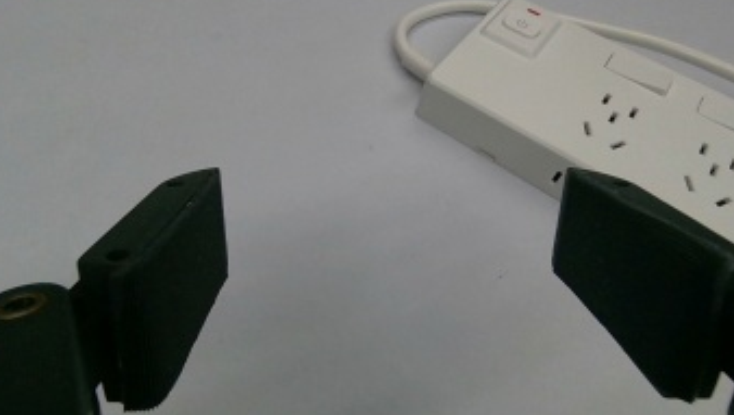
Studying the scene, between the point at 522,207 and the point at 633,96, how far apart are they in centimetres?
7.4

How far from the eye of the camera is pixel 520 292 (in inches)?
7.36

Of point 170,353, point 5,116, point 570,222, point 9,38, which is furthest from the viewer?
point 9,38

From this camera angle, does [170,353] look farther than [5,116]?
No

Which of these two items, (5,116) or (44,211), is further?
(5,116)

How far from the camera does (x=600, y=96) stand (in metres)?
0.21

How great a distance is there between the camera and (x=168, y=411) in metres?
0.15

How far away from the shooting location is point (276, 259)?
0.18 metres

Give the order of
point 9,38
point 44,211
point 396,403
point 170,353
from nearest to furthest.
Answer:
point 170,353
point 396,403
point 44,211
point 9,38

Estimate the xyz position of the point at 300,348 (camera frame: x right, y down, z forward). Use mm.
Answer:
(-24, 50, 168)

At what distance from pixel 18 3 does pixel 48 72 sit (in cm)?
6.0

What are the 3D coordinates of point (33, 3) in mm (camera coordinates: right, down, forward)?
(-180, -110, 247)

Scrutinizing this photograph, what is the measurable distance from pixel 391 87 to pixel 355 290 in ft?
0.36

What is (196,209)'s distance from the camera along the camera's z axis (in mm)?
87

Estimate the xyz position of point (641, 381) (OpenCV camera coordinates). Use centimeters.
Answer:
(10.0, 6.3, 17.4)

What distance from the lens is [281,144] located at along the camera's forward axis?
0.699 ft

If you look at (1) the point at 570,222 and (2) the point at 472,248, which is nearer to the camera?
(1) the point at 570,222

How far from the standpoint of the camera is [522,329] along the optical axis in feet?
0.59

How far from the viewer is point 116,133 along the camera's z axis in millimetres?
208

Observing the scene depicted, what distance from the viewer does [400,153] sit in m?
0.22

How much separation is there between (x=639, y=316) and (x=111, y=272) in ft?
0.29

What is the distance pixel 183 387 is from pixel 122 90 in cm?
14.4

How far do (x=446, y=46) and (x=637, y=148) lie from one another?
0.11 meters
